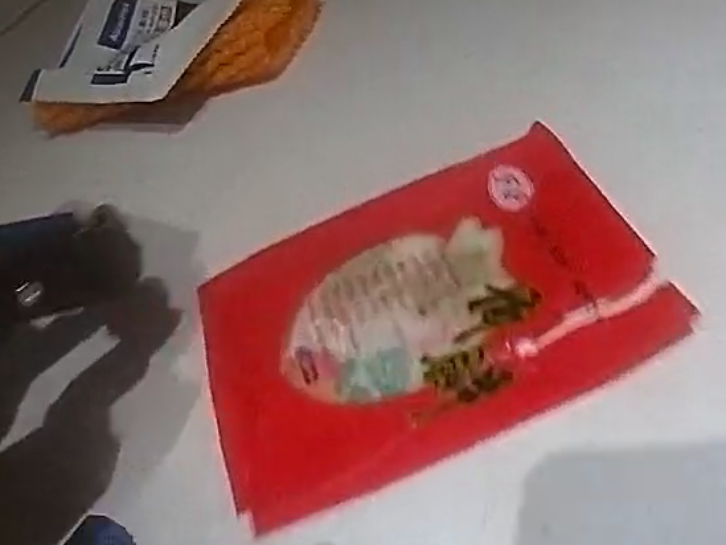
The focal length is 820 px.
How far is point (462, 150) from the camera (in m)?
0.249
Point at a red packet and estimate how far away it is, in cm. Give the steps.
Location: (485, 291)
Edge pixels: (216, 419), (627, 225)
Size in pixels = √((627 - 216)² + (419 - 225)²) = 454 px
True size ≈ 11.7 cm
Depth = focal length × true size / size in pixels = 820 × 11.7 / 454 = 21.1 cm
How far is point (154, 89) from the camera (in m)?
0.290
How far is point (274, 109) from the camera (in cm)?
29.5
